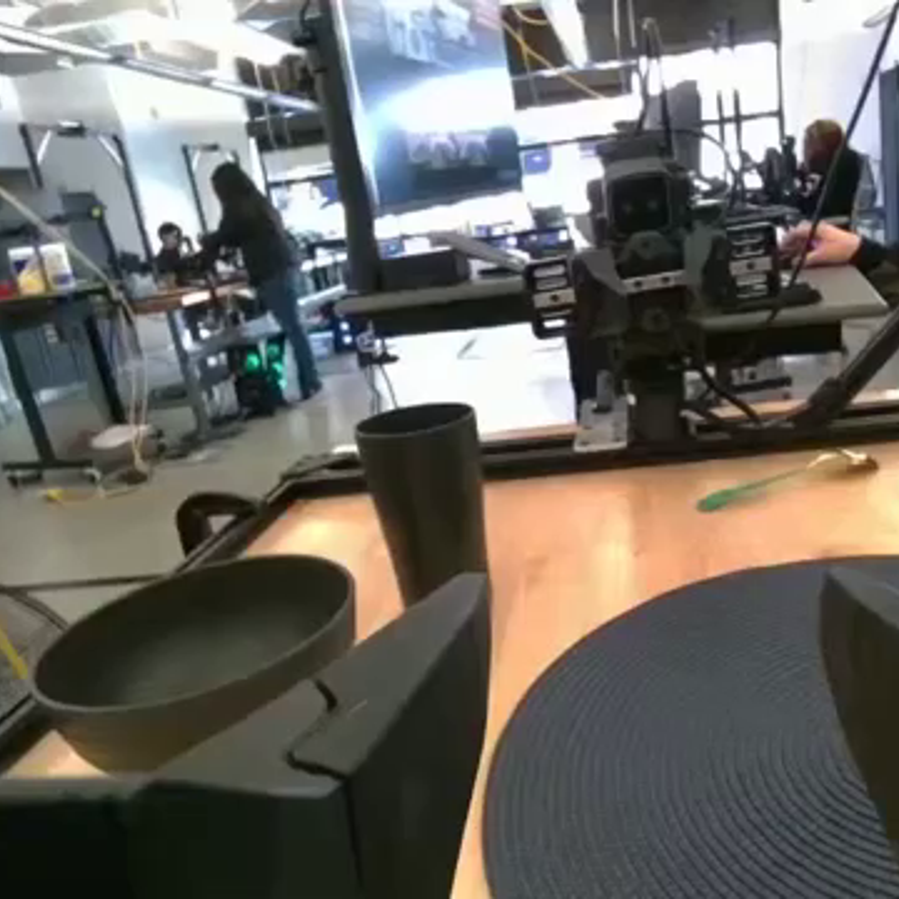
Would a small move of the gripper to the camera's right take it farther from the cup?
Answer: yes
From the camera's view, if the gripper moved a little leftward, would the space between it and the cup get larger or smaller?
Answer: smaller
